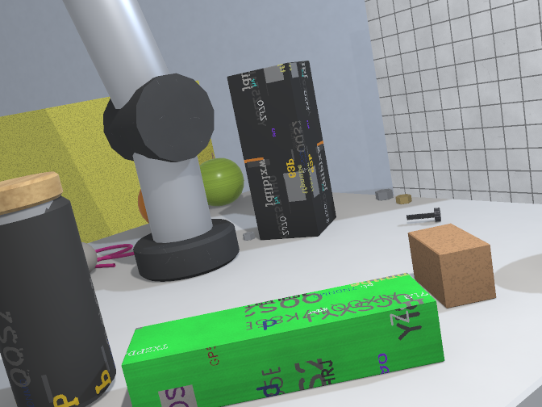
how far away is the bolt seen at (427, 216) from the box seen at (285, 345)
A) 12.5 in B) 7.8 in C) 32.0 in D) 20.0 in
A)
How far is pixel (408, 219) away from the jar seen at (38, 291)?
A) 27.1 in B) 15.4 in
B)
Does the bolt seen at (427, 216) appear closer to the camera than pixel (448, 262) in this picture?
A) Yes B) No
B)
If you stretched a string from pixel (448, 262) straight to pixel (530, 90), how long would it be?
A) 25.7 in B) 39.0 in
A)
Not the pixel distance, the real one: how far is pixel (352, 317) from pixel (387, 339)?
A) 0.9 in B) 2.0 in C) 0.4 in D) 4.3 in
A)
